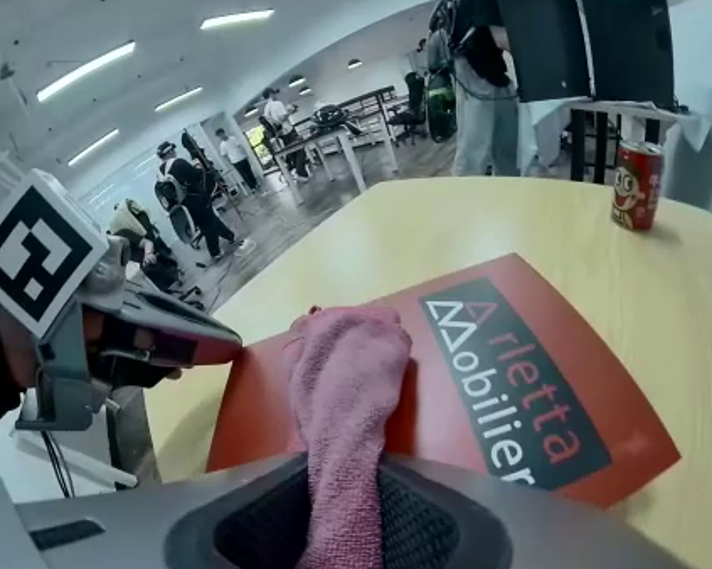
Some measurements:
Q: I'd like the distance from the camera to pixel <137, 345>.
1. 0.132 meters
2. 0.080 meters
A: 1
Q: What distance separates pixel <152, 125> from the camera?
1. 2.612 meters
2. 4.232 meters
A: 2
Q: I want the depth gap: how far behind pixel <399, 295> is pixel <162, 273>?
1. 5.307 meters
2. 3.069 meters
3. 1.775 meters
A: 3
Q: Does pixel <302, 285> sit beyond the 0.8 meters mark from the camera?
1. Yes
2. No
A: 2
